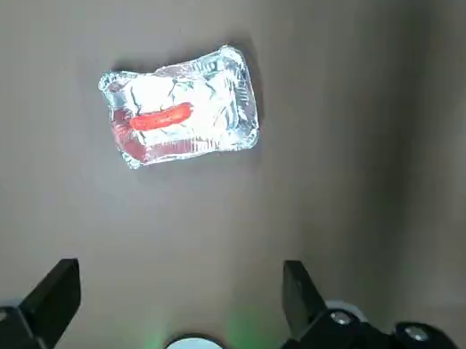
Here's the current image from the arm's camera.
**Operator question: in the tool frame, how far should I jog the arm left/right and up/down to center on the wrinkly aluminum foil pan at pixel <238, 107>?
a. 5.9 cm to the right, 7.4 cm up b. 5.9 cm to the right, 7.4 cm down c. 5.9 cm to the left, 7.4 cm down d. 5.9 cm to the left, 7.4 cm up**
a.

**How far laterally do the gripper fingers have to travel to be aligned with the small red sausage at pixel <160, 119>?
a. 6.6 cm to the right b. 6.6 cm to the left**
b.

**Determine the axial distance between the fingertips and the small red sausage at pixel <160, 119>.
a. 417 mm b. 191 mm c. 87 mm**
a.

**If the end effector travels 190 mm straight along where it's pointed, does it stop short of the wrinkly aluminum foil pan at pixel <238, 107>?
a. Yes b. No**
a.

